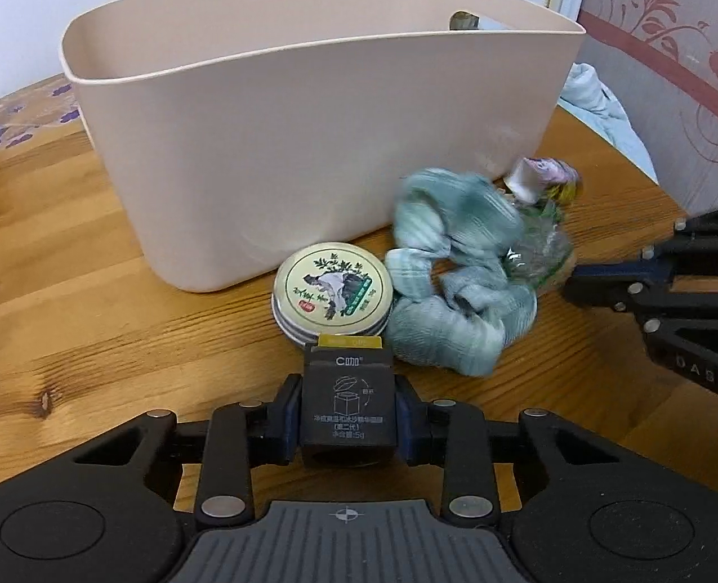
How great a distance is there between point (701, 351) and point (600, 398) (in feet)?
0.23

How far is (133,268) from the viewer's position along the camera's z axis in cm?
20.7

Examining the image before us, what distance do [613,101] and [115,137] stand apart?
76.6 cm

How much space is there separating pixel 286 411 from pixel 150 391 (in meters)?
0.09

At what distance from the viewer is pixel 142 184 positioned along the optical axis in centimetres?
13.2

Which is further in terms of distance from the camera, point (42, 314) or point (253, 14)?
point (253, 14)

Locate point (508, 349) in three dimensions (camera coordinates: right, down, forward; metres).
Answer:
(0.072, 0.028, 0.193)

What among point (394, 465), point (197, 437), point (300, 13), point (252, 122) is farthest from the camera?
point (300, 13)

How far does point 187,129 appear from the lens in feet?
0.38

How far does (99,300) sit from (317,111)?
0.15 meters

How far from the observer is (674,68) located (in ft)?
1.59

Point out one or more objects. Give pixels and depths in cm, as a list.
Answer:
- teal scrunchie [453,282]: 18.3 cm
- wooden table [38,321]: 17.9 cm
- beige bin [314,102]: 13.3 cm
- round tin [331,294]: 18.0 cm
- small black box [348,404]: 13.1 cm

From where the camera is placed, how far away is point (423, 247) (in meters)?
0.19

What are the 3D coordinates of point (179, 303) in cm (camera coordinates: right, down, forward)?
(-8.9, 0.6, 19.5)

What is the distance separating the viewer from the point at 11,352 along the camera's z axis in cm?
16.5

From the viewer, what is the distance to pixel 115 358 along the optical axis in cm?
17.2

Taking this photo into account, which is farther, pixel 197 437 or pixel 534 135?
pixel 534 135

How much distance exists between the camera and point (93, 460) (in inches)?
2.84
